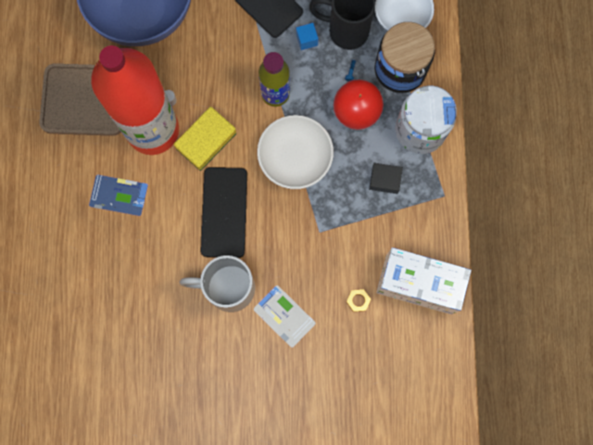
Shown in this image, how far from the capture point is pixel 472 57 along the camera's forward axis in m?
2.309

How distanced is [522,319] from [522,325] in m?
0.017

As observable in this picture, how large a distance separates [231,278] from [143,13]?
0.470m

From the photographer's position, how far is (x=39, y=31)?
1.387 m

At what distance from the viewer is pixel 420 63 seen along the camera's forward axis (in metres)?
1.270

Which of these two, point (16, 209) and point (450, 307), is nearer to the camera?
point (450, 307)

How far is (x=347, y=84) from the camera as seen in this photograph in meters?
1.303

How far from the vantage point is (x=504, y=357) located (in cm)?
215.8

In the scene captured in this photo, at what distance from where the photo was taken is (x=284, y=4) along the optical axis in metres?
1.385

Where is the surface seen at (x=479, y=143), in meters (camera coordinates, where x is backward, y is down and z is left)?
(-2.264, -0.216, -0.498)

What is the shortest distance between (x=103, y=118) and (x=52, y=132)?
0.084 m

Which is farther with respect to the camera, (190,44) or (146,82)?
(190,44)

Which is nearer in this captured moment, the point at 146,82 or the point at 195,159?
the point at 146,82

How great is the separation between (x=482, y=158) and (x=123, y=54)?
1.382 meters

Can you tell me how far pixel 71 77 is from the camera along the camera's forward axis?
1369 millimetres

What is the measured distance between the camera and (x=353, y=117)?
1294 mm

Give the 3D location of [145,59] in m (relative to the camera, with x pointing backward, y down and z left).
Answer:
(-1.121, -0.219, 0.204)
